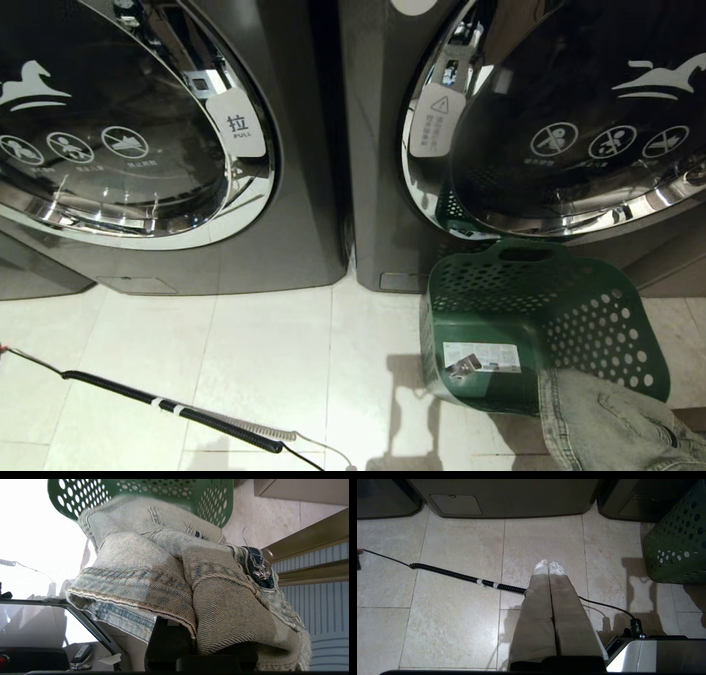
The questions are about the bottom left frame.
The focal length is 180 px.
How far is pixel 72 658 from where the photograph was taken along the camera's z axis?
14.77 inches

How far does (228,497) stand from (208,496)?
0.500 feet

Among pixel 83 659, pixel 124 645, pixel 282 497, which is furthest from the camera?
pixel 282 497

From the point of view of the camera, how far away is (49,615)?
37.6 centimetres

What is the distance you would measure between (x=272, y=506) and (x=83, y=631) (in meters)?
0.784

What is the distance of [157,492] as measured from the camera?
0.634 m

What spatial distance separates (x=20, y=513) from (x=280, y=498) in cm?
97.4

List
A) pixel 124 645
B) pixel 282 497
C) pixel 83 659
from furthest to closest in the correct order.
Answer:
pixel 282 497 → pixel 124 645 → pixel 83 659

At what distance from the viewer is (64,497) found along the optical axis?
1.250 feet

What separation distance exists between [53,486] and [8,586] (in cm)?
45.8

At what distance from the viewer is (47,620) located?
0.376 metres

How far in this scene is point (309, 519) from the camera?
716 millimetres

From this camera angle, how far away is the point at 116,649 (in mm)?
416

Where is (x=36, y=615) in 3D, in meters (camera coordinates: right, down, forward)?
(-0.293, 0.081, 0.374)

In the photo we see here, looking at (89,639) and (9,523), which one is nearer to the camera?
(89,639)

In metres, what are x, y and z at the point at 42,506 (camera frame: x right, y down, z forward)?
(-0.478, -0.256, 0.638)

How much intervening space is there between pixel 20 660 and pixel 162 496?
0.614 metres

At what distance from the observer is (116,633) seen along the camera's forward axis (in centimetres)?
60.6

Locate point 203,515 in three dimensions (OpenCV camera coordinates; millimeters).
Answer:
(90, -196, 560)

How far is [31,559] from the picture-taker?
24.21 inches

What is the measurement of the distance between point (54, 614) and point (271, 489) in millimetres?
780

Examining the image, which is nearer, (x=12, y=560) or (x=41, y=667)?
(x=41, y=667)
